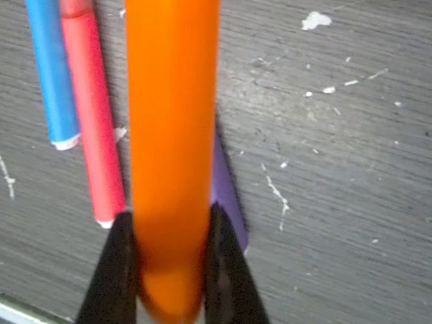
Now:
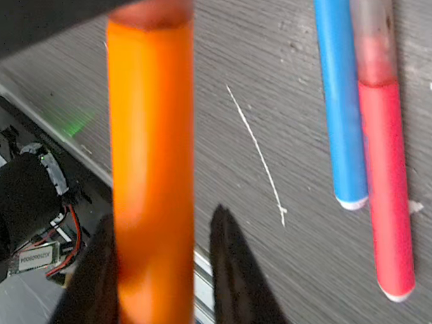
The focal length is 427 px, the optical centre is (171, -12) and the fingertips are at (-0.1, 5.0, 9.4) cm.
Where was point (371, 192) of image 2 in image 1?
[80, 127]
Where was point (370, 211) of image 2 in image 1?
[82, 147]
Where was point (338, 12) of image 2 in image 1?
out of view
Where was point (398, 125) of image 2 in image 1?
[97, 54]
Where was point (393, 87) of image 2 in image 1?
[89, 18]
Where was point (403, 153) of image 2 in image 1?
[104, 81]
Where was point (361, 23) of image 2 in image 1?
out of view
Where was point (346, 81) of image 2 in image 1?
[49, 18]
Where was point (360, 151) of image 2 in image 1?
[68, 88]
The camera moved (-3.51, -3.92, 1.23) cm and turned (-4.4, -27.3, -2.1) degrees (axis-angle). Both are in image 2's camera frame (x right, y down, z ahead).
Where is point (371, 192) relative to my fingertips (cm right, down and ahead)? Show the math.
Match in image 1: (80, 127)
Lens distortion: small
With the camera's turn undone = (80, 127) rotated by (4.4, 27.3, 2.1) degrees = (283, 93)
Parallax in y = 93 − 192 = -99 px
Pixels from centre = 93 − (-12) = 105 px
Depth = (focal length × move down − pixels from centre × move ahead) / parallax = (427 × (-3.92) − 105 × 1.23) / (-99) = (-1673.84 − 129.15) / (-99) = -1802.99 / (-99) = 18.2 cm
Right of the camera ≈ 8.5 cm
Down from the camera ≈ 8.2 cm
From the fingertips = (right, down, depth) − fingertips = (8.5, 8.2, 18.2) − (-0.1, 5.0, 9.4) = (8.6, 3.2, 8.8) cm
Is that point where the fingertips would close? no
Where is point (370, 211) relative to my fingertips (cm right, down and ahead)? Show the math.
Match in image 1: (82, 147)
Lens distortion: small
With the camera's turn undone = (82, 147) rotated by (4.4, 27.3, 2.1) degrees = (284, 112)
Parallax in y = 112 − 211 = -99 px
Pixels from centre = 112 − (-12) = 124 px
Depth = (focal length × move down − pixels from centre × move ahead) / parallax = (427 × (-3.92) − 124 × 1.23) / (-99) = (-1673.84 − 152.52) / (-99) = -1826.36 / (-99) = 18.4 cm
Right of the camera ≈ 8.6 cm
Down from the camera ≈ 9.0 cm
From the fingertips = (right, down, depth) − fingertips = (8.6, 9.0, 18.4) − (-0.1, 5.0, 9.4) = (8.7, 4.0, 9.0) cm
Is that point where the fingertips would close? no
